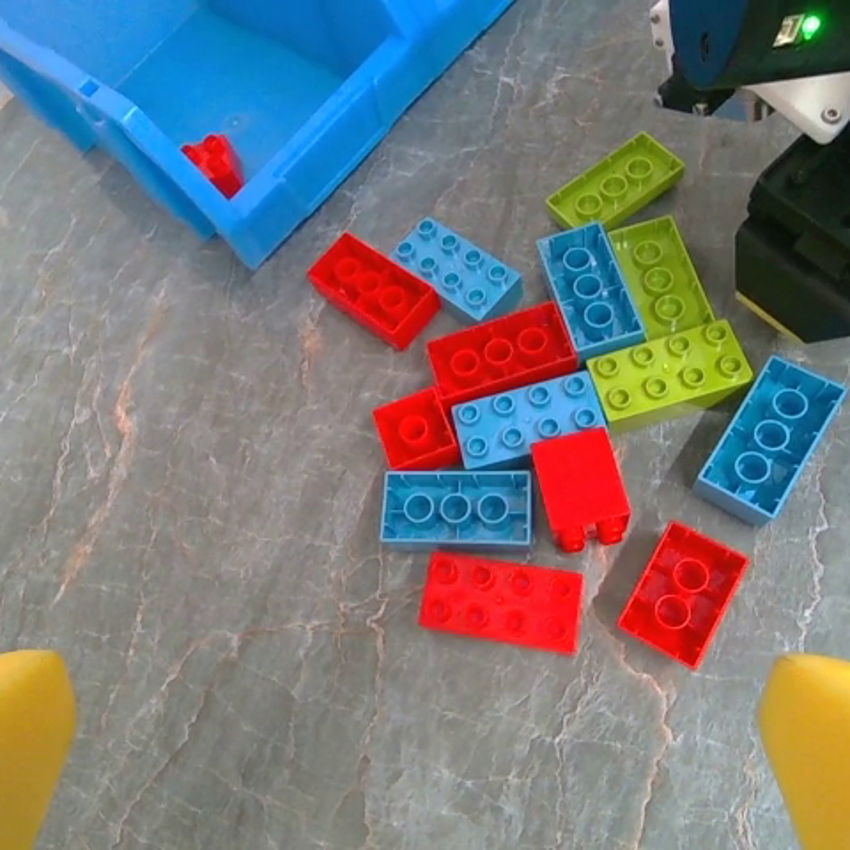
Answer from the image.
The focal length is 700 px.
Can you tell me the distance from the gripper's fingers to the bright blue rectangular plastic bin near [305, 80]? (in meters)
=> Around 0.439 m to the bright blue rectangular plastic bin near [305, 80].
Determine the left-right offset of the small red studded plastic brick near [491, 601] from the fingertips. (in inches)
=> Best guess: 1.2 in right.
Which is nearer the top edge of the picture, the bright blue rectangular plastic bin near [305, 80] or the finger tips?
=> The bright blue rectangular plastic bin near [305, 80] is closer to the top edge than the finger tips.
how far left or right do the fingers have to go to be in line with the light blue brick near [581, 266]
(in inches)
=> Maybe 3.2 in right.
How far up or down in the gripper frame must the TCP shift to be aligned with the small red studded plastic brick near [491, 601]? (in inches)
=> The up/down move of the end effector in its own frame that lines it up with the small red studded plastic brick near [491, 601] is 4.5 in down.
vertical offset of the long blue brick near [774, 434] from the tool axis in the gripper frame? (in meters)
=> The TCP, moving up or down in gripper coordinates to center on the long blue brick near [774, 434], needs to go 0.054 m down.
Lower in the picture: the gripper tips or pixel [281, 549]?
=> In the picture, the gripper tips appear lower than pixel [281, 549].
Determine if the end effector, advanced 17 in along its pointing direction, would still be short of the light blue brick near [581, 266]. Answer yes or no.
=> No
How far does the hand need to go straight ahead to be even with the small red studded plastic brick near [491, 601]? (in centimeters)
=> Estimated 15.6 cm.
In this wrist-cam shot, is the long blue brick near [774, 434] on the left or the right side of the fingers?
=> Right, judging by the image.
